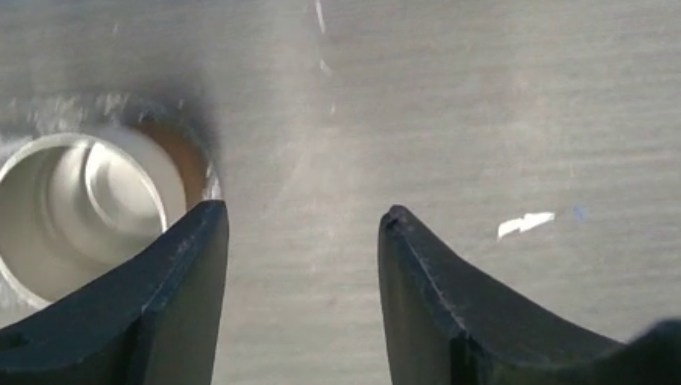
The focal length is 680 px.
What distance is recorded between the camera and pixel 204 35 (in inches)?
13.23

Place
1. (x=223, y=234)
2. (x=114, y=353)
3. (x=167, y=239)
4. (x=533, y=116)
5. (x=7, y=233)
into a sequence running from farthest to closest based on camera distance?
(x=533, y=116) → (x=7, y=233) → (x=223, y=234) → (x=167, y=239) → (x=114, y=353)

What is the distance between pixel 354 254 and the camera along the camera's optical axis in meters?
0.364

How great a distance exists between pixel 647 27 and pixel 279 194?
0.659 feet

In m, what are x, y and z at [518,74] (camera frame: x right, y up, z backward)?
(0.088, 0.059, -0.336)

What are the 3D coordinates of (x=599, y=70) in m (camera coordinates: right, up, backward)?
(0.127, 0.060, -0.334)

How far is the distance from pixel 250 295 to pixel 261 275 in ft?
0.044

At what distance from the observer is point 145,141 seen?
30.2cm

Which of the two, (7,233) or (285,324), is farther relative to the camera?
(285,324)

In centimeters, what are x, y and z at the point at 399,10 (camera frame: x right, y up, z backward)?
(2.9, 9.1, -33.0)

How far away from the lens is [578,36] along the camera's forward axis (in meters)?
0.330

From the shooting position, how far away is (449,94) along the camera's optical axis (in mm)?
340

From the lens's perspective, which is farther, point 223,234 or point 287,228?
point 287,228

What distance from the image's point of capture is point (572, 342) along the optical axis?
0.254 feet

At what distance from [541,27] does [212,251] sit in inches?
10.04

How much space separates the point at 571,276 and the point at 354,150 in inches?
5.18

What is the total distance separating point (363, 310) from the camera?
37.2cm

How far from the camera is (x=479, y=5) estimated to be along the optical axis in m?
0.328

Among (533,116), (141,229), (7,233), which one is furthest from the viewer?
(141,229)

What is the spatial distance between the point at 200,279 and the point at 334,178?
0.804 feet

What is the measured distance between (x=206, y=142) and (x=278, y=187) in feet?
0.146

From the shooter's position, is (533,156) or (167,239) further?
(533,156)

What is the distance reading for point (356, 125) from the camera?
0.346 meters
